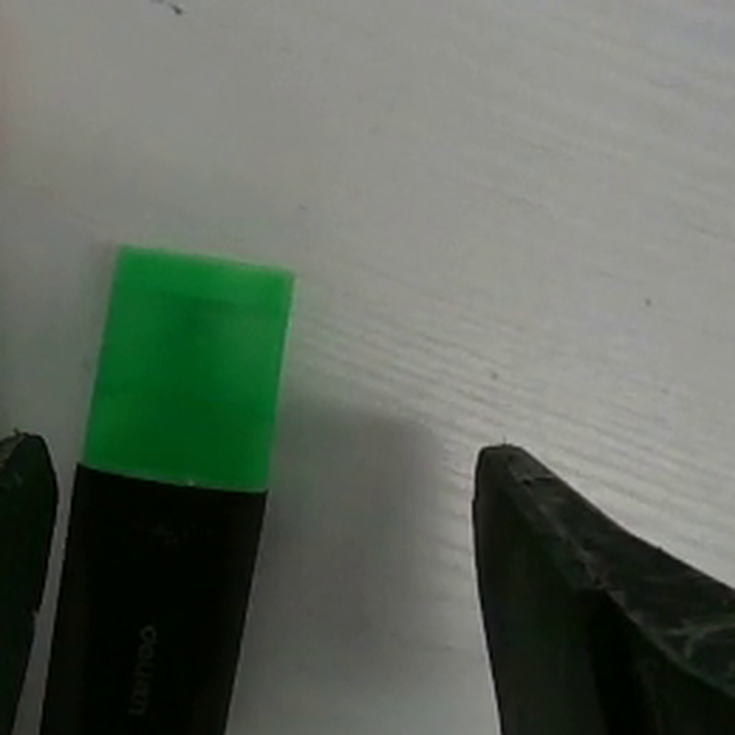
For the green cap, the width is 2.6 centimeters.
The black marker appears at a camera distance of 15.3 centimeters.
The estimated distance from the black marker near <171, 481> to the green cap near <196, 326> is 2.2 centimeters.
